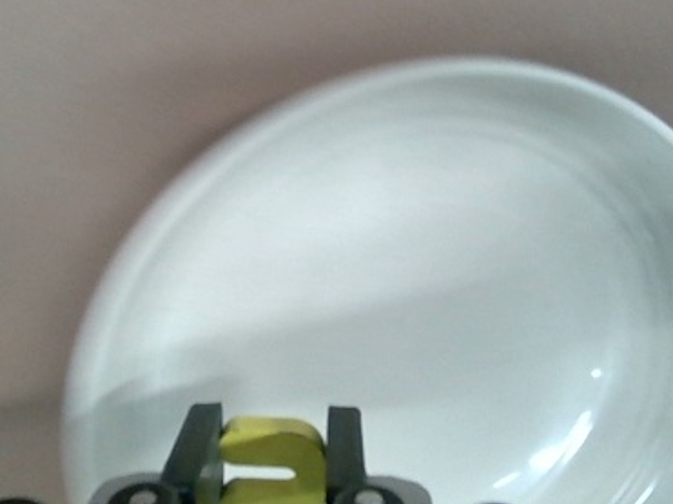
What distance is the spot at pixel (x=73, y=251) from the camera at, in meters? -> 0.195 meters
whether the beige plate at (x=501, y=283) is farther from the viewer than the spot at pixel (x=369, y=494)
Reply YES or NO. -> YES
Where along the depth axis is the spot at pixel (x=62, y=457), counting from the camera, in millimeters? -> 208 millimeters
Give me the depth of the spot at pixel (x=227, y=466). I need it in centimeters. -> 16.4 centimeters
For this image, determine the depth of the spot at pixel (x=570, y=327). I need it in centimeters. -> 22.3 centimeters
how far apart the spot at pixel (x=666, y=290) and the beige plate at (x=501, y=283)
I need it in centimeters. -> 5.2 centimeters
